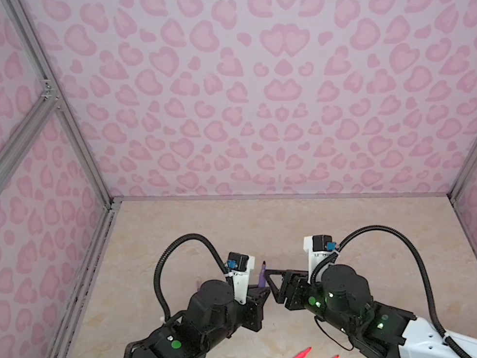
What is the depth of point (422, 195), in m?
1.26
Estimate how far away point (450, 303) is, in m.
0.98
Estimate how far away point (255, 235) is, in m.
1.14
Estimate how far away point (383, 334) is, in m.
0.56
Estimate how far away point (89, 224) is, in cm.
118.0
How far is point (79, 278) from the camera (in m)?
1.09
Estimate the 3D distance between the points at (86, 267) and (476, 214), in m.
1.24
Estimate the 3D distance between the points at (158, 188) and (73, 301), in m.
0.44
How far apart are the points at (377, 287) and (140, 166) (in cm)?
81.5
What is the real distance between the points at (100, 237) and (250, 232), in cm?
48.4
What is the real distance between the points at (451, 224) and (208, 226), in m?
0.78
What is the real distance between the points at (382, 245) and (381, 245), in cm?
0.5
